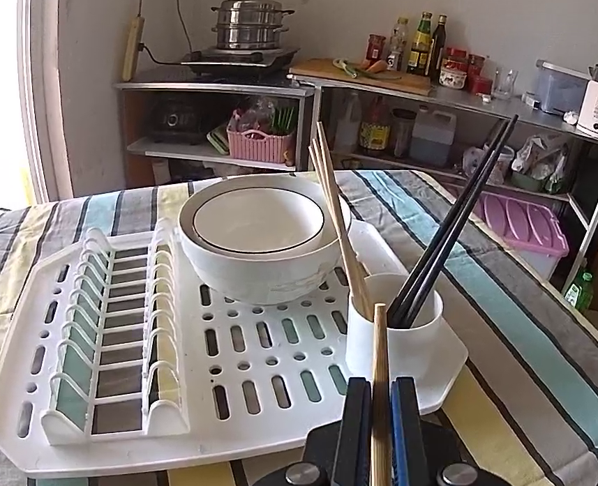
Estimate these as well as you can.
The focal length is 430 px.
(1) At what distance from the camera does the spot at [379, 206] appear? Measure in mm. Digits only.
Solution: 585
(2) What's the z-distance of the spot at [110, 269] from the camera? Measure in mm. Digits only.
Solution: 428
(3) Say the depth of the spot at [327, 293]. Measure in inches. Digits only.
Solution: 16.0
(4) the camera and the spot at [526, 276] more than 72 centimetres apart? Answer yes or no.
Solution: no
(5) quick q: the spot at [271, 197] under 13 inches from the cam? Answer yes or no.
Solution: no
